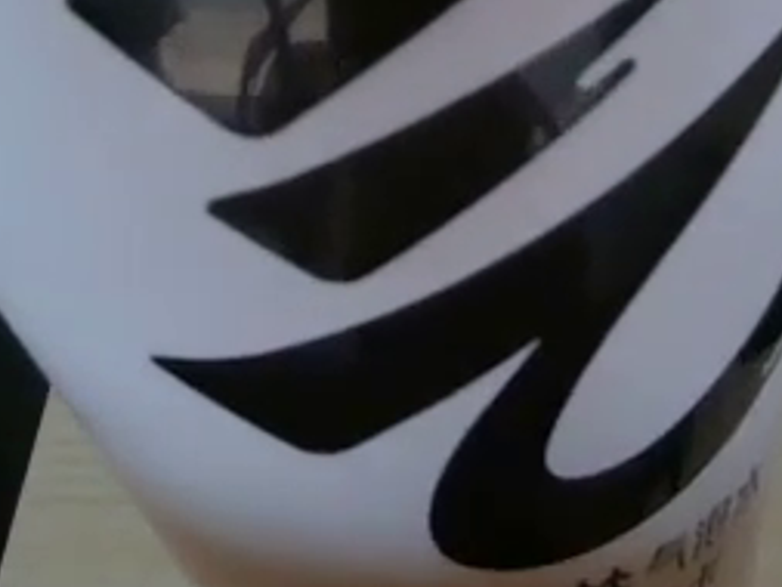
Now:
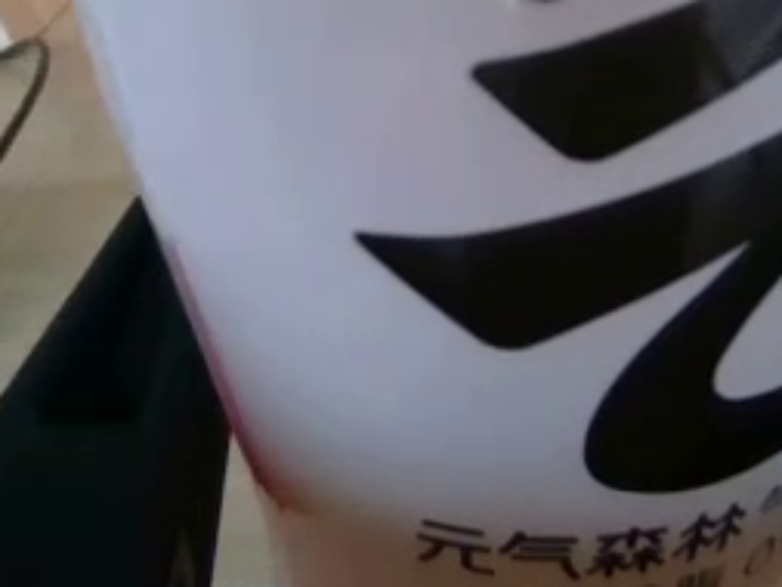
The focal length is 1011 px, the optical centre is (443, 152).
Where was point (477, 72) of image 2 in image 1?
moved
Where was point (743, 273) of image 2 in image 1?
on the gripper
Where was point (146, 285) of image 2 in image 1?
on the gripper
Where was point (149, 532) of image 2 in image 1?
on the gripper
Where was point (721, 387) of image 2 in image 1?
on the gripper
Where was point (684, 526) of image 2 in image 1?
on the gripper
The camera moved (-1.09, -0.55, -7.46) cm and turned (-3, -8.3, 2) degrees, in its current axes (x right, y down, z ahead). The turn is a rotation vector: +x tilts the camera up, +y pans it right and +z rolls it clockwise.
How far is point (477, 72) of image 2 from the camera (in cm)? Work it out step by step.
Same point in image 1: it moved, so can't triangulate
Depth ≈ 5.7 cm
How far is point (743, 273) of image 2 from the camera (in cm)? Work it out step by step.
Same point in image 1: it moves with the camera, so can't triangulate
Depth ≈ 6.5 cm
